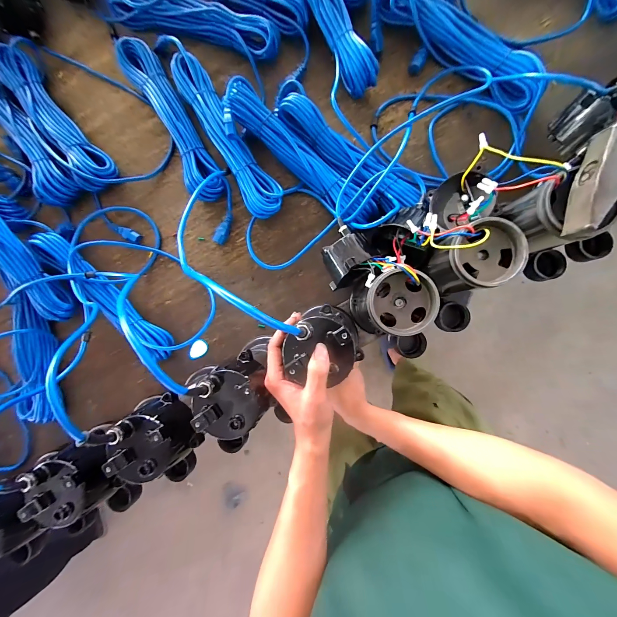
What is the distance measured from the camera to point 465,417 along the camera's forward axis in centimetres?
51.9

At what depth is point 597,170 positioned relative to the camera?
306mm

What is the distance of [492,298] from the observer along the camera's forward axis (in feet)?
4.30

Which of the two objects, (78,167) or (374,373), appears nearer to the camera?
(78,167)

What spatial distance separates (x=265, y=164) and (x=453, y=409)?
635 millimetres

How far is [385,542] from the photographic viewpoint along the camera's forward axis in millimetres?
286

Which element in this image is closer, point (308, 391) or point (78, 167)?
point (308, 391)

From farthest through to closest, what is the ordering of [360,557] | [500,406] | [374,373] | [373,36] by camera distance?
[500,406]
[374,373]
[373,36]
[360,557]

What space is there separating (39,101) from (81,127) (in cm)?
9.0

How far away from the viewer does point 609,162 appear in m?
0.30

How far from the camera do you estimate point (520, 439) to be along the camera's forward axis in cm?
133.3

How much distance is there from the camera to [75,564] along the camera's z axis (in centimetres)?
170.2

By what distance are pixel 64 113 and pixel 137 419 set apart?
68.3 cm

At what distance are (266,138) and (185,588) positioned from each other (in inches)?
98.83

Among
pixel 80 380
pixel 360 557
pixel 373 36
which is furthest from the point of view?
pixel 80 380

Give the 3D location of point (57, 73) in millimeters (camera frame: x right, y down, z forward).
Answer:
(-551, -516, 588)

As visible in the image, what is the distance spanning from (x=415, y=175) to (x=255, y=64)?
391 mm

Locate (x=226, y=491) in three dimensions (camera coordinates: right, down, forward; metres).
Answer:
(-0.430, 0.954, 1.396)

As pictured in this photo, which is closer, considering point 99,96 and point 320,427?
point 320,427

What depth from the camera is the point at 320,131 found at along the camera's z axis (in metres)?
0.50

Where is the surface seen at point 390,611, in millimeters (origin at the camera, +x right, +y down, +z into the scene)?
(68, 251, 222)

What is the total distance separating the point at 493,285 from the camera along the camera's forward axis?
0.34 m

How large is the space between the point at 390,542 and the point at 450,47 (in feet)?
2.58
